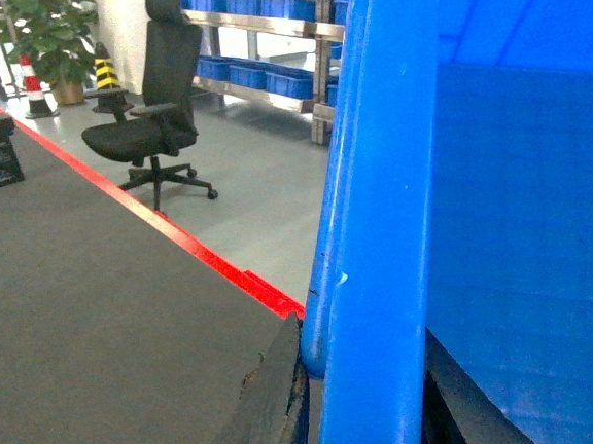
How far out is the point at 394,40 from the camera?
8.5cm

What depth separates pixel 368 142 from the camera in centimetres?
7.7

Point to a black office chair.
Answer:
(159, 111)

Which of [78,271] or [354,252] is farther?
[78,271]

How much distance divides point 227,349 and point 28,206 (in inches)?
24.54

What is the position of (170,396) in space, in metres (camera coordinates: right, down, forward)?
(-0.144, 0.200, 0.477)

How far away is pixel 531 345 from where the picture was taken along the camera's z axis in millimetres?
211

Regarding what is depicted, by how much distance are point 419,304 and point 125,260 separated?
72.3 centimetres

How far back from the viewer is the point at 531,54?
0.240 m

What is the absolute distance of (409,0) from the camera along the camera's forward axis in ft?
0.294

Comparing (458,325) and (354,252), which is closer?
(354,252)

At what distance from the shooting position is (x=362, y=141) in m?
0.077

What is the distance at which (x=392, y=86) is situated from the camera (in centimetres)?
8.0

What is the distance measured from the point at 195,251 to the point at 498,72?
58.8 centimetres

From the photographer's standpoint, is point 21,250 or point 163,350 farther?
point 21,250

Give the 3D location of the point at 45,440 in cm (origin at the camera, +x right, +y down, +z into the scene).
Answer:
(-25.7, 22.6, 43.4)

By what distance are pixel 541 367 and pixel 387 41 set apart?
198 mm

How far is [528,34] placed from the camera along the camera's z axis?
0.221m

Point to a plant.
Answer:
(40, 19)

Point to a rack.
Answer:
(257, 23)
